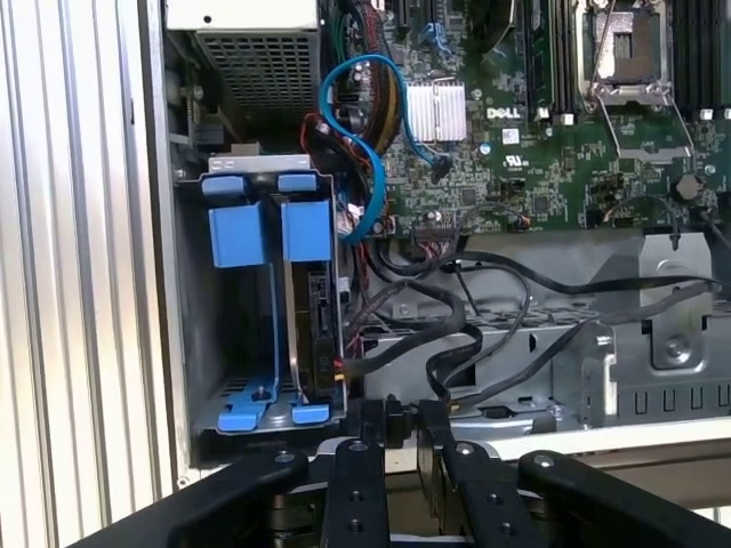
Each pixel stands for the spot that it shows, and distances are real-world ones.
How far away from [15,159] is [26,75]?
63mm

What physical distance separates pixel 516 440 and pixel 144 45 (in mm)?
230

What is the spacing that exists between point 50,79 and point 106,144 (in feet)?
0.203

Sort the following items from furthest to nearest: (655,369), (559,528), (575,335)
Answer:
(655,369), (575,335), (559,528)

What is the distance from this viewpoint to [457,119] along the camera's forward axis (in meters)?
0.336

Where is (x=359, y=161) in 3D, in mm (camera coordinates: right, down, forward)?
(-5, -73, 278)

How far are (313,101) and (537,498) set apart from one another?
244 mm

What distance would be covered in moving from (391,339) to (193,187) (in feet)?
0.442

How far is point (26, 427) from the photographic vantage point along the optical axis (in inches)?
13.56

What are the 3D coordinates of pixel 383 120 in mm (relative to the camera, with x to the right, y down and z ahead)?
(10, -97, 276)

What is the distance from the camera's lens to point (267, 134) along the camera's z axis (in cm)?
32.9

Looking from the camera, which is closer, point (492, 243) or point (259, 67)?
point (259, 67)

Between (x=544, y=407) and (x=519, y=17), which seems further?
(x=519, y=17)

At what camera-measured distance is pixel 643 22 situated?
1.154 feet

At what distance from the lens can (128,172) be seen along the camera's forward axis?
345mm

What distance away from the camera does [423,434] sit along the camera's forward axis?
139 millimetres

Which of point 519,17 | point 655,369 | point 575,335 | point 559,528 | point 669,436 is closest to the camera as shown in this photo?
point 559,528

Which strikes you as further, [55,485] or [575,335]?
[55,485]

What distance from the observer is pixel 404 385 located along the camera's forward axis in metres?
0.266

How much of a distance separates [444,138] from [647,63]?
0.176 meters

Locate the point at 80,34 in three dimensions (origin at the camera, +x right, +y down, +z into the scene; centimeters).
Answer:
(-21.7, -18.5, 33.8)

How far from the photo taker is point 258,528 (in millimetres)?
99

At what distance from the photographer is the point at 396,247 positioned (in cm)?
35.2
